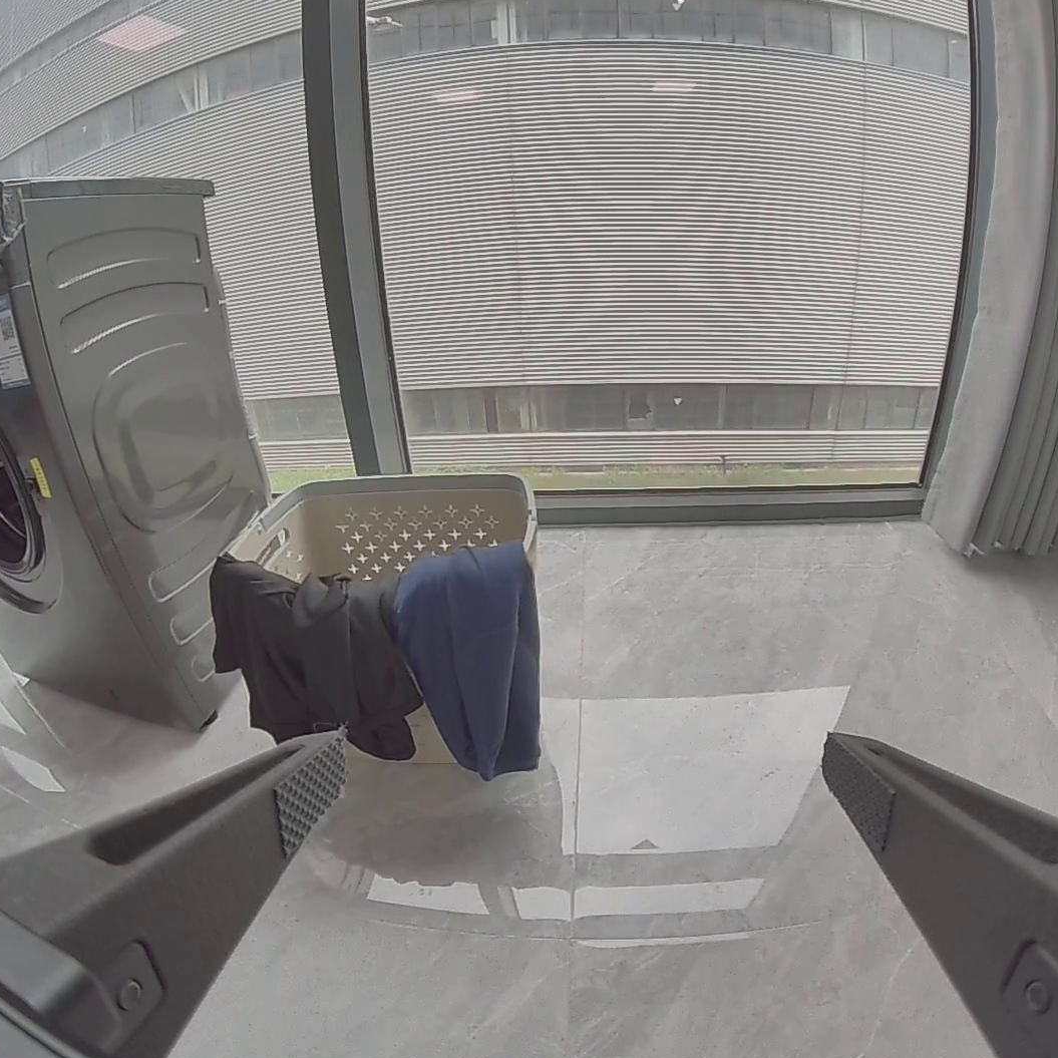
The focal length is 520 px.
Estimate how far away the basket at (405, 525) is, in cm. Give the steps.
Physical size ≈ 41.1 cm
Opposite edges: (240, 535), (536, 518)
Size in the image = sqrt((536 - 240)^2 + (535 - 518)^2) = 296 px
Depth = focal length * physical size / size in the image = 520 * 41.1 / 296 = 72.2 cm
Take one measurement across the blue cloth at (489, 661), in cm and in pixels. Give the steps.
Physical size ≈ 13.9 cm
Opposite edges: (412, 670), (539, 656)
Size in the image = sqrt((539 - 412)^2 + (670 - 656)^2) = 128 px
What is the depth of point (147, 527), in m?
0.615
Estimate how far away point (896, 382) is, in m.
1.211
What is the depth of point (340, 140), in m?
0.880
